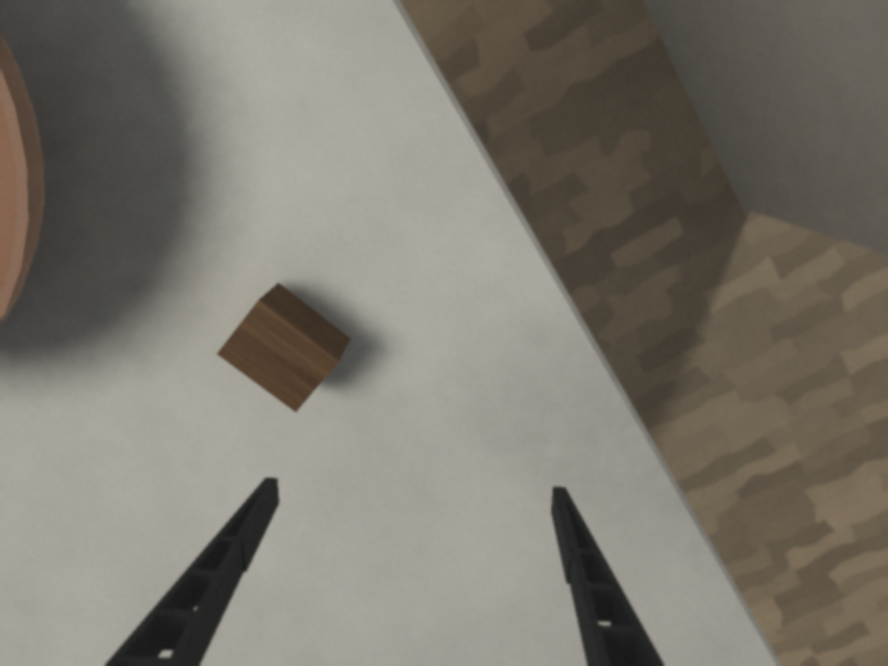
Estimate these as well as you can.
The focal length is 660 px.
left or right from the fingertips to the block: left
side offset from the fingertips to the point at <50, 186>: 136 mm left
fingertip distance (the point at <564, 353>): 105 mm
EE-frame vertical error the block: 15 mm up
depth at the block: 226 mm
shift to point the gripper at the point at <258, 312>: 57 mm left / 27 mm up
